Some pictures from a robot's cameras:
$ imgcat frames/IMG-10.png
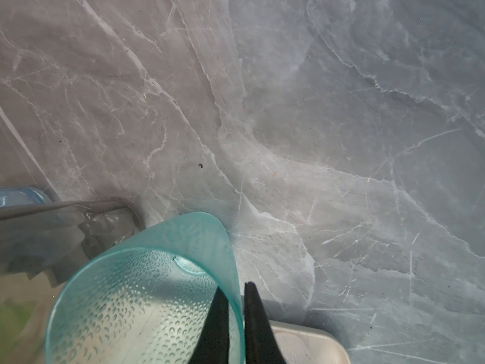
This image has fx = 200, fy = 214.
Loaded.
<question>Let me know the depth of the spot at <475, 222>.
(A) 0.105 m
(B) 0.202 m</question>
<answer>B</answer>
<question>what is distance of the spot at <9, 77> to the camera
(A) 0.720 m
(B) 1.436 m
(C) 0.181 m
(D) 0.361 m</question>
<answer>C</answer>
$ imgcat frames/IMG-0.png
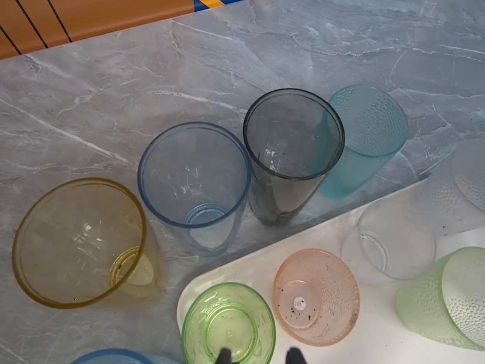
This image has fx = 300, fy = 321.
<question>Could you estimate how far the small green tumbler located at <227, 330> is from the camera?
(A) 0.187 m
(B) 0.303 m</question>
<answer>B</answer>
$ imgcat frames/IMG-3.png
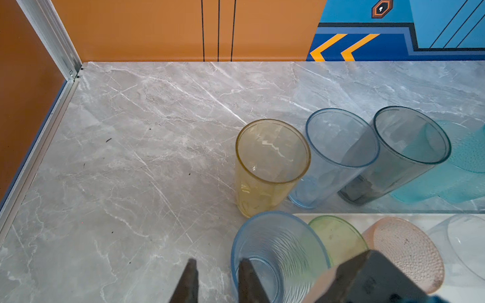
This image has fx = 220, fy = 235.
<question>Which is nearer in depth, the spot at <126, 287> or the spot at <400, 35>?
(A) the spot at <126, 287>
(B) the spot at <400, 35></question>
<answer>A</answer>
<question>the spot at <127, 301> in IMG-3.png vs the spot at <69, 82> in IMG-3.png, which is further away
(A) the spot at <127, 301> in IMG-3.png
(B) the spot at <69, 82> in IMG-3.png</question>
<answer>B</answer>
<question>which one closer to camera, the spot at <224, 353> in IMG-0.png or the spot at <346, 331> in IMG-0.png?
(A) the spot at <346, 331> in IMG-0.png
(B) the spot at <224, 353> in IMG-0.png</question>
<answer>B</answer>
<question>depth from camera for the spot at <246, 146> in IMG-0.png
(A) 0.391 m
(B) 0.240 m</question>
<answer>B</answer>
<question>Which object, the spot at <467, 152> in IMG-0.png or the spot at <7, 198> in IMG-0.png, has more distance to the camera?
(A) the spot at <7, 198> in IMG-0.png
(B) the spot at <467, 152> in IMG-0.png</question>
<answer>A</answer>
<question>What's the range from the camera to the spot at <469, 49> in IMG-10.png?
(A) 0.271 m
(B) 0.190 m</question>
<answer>B</answer>
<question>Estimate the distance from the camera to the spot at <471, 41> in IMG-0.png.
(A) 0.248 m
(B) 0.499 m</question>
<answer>B</answer>
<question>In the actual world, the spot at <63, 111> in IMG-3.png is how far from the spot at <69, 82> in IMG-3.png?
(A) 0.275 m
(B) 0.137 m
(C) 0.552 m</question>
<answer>B</answer>
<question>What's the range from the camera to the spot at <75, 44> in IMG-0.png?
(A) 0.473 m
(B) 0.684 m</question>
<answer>A</answer>
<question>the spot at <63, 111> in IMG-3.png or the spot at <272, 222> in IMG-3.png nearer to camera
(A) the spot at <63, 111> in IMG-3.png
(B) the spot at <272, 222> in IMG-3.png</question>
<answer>B</answer>
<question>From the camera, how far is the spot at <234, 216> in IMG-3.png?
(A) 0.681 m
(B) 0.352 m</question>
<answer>B</answer>
